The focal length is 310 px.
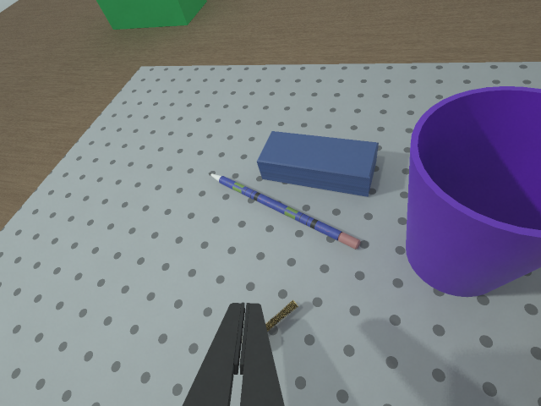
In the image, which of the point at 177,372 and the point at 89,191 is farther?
the point at 89,191

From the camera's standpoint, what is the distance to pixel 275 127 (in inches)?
12.13

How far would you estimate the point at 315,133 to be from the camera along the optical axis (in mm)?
292

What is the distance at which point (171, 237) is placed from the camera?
25.4cm

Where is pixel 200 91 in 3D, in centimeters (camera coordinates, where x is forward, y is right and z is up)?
(37.0, -8.4, 13.3)

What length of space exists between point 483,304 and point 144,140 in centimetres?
33.0

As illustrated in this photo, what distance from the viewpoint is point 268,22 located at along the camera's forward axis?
227.7 cm

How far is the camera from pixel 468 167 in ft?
0.598

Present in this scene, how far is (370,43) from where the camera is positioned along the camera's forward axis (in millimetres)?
1868

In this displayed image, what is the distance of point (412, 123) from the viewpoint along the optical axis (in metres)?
0.277

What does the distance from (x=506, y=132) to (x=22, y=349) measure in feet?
1.108

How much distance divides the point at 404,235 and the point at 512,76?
8.02 inches

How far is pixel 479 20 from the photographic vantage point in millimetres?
1792

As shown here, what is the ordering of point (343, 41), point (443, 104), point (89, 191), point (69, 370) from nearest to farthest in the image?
point (443, 104) → point (69, 370) → point (89, 191) → point (343, 41)

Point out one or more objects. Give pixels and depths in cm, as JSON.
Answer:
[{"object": "block", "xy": [319, 162], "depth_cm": 23.7}, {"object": "cup", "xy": [483, 177], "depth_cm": 18.4}, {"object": "bolt", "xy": [281, 315], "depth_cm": 19.2}, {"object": "pen", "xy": [290, 212], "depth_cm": 23.7}]

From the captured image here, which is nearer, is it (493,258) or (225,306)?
(493,258)

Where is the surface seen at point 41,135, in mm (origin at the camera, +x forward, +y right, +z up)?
(1968, -1457, 428)

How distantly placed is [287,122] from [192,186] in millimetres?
114
